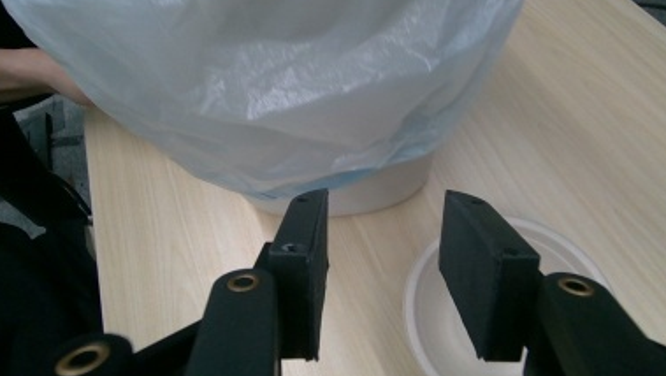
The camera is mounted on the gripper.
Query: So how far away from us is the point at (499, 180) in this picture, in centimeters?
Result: That's 32.9cm.
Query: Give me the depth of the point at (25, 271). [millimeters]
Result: The depth is 381mm.
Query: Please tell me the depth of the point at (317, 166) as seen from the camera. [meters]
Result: Close to 0.216m.
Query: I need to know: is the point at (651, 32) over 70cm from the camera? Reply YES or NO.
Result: NO
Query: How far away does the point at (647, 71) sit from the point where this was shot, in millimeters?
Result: The camera is 361mm from the point at (647, 71).
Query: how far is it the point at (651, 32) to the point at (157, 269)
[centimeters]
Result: Just about 53.6cm.
